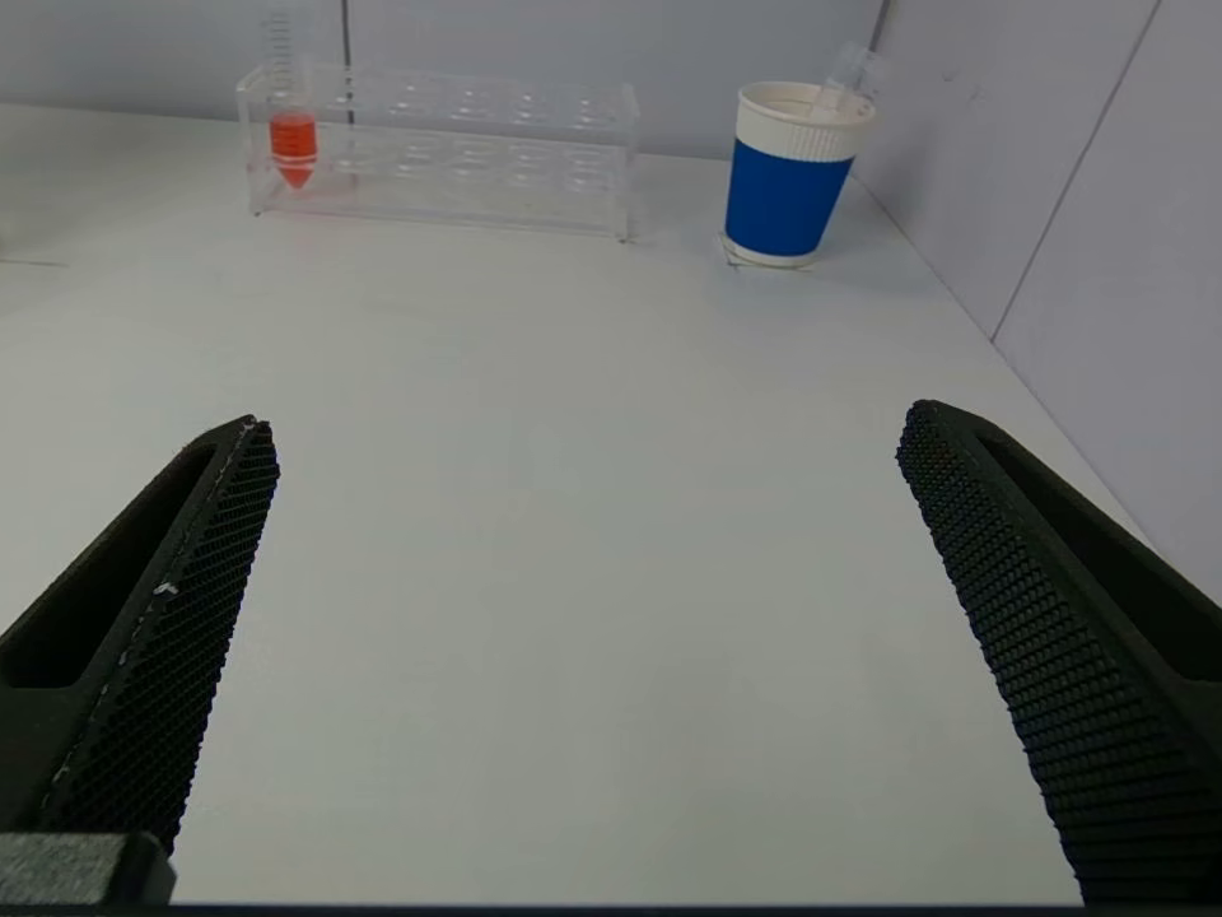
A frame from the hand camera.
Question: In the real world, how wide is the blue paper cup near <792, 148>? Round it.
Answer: 6 centimeters

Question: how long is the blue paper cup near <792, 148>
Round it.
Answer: 11 centimeters

